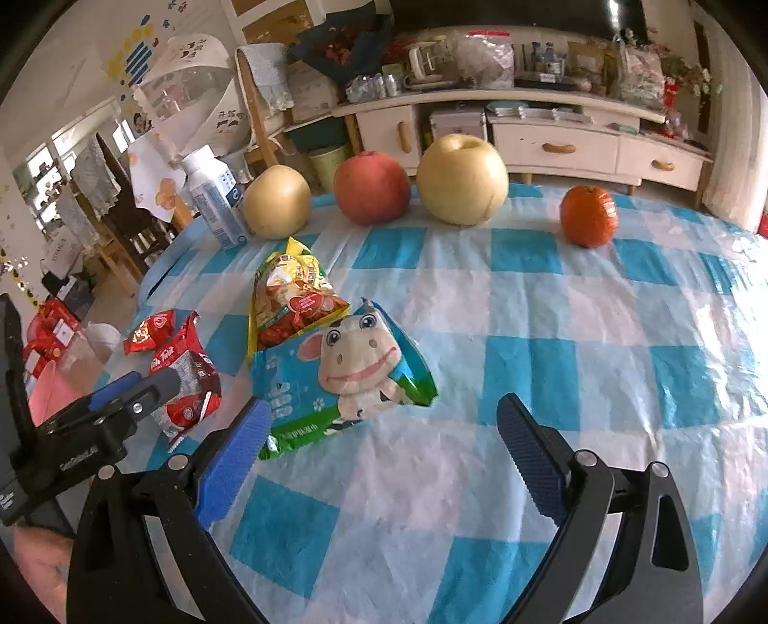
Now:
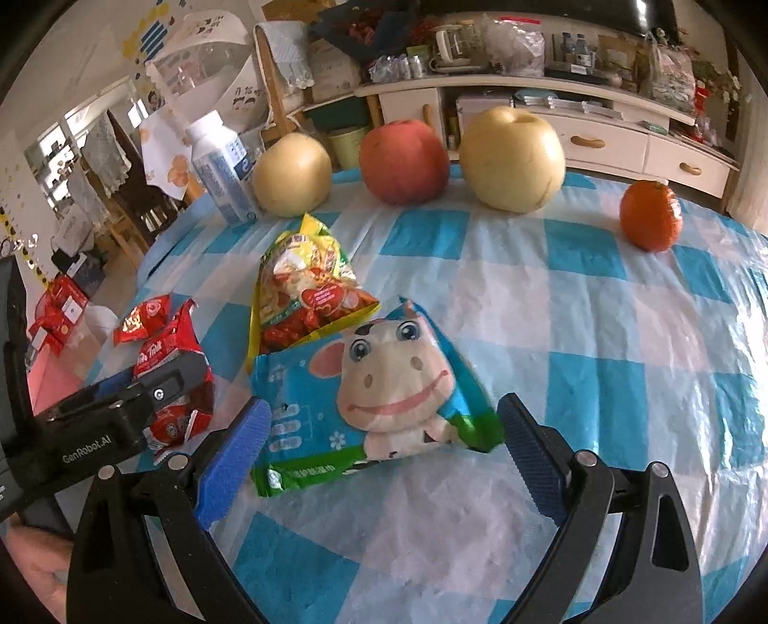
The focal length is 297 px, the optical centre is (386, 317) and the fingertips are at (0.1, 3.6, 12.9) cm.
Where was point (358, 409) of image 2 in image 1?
[332, 379]
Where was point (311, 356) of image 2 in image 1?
[298, 346]
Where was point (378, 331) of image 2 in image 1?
[346, 323]
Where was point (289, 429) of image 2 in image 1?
[283, 402]
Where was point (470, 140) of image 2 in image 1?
[423, 166]
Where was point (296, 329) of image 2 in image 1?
[286, 329]
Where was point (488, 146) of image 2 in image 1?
[438, 171]
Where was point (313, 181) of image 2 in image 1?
[295, 208]
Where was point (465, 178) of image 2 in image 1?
[422, 199]
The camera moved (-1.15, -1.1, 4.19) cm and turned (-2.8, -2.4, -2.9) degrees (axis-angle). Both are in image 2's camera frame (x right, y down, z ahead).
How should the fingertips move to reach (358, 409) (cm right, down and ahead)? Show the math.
Match in image 1: (332, 379)
Lens distortion: small
Without the rotation = (332, 379) rotated by (2.8, 2.4, 2.9) degrees = (343, 361)
Disparity in y = 361 - 409 = -48 px
Pixels from centre = 361 - 317 = 44 px
Depth = (focal length * move down - pixels from centre * move ahead) / disparity = (297 * (-1.1) - 44 * 4.19) / (-48) = (-326.7 - 184.36) / (-48) = -511.06 / (-48) = 10.6 cm
Right of the camera = (x - centre x) * depth / focal length = (358 - 386) * 10.6 / 297 = -1.0 cm
Down from the camera = (y - centre y) * depth / focal length = (409 - 317) * 10.6 / 297 = 3.3 cm
From the fingertips = (right, down, depth) - fingertips = (-1.0, 3.3, 10.6) - (0.1, 3.6, 12.9) = (-1.1, -0.3, -2.3) cm
If I closed now, would that point be between the fingertips? yes
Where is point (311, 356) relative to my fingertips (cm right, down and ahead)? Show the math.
Match in image 1: (298, 346)
Lens distortion: small
Without the rotation = (298, 346) rotated by (2.8, 2.4, 2.9) degrees = (311, 327)
Disparity in y = 327 - 356 = -29 px
Pixels from centre = 327 - 317 = 10 px
Depth = (focal length * move down - pixels from centre * move ahead) / disparity = (297 * (-1.1) - 10 * 4.19) / (-29) = (-326.7 - 41.9) / (-29) = -368.6 / (-29) = 12.7 cm
Right of the camera = (x - centre x) * depth / focal length = (311 - 386) * 12.7 / 297 = -3.2 cm
Down from the camera = (y - centre y) * depth / focal length = (356 - 317) * 12.7 / 297 = 1.7 cm
From the fingertips = (right, down, depth) - fingertips = (-3.2, 1.7, 12.7) - (0.1, 3.6, 12.9) = (-3.3, -1.9, -0.2) cm
If I closed now, would that point be between the fingertips? no
